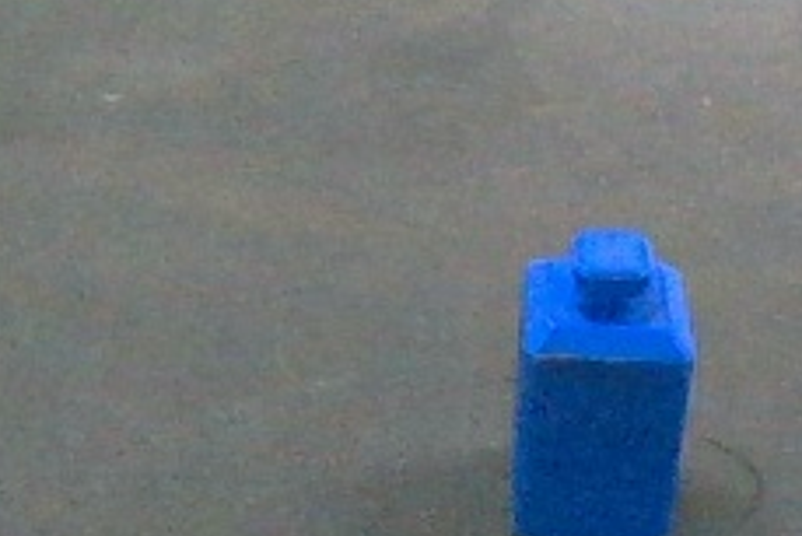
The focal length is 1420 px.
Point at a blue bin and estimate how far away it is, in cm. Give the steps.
Pixel: (607, 352)
Edge pixels: (518, 382), (689, 394)
Apparent span = √((689 − 518)² + (394 − 382)²) = 171 px
Physical span ≈ 4.7 cm
Distance = focal length × physical span ÷ apparent span = 1420 × 4.7 ÷ 171 = 39.0 cm
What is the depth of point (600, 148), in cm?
64.1
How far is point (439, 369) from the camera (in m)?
0.494
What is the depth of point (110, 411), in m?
0.471
